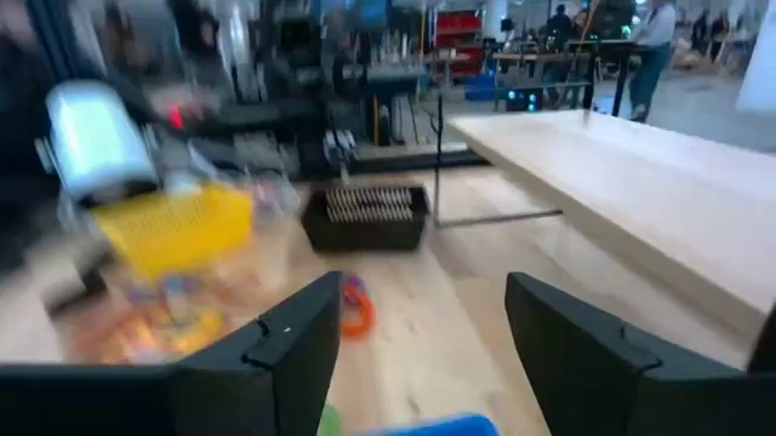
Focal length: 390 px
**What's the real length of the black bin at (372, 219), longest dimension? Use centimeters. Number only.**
14.4

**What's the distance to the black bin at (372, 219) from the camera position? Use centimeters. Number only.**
45.6

